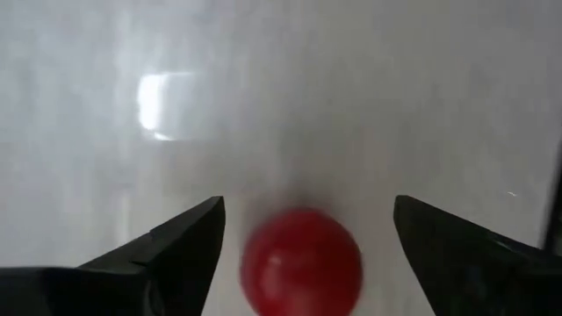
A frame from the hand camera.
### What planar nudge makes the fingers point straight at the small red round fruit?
0.1 cm left, 4.6 cm down

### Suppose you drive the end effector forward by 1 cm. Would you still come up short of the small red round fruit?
yes

